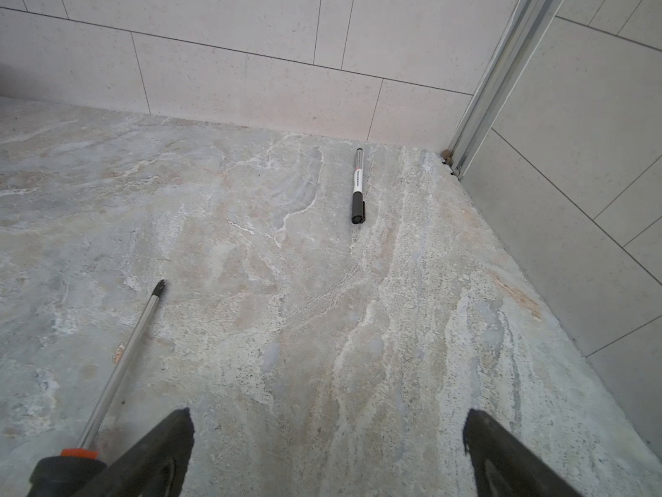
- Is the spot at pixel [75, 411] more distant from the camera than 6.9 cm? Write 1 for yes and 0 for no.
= 1
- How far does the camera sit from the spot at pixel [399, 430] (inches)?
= 6.4
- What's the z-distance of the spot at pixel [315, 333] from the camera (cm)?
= 19.4
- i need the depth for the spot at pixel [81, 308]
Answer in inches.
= 7.1
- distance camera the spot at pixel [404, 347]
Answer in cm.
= 19.8
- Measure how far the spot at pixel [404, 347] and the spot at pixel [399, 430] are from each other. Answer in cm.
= 5.1
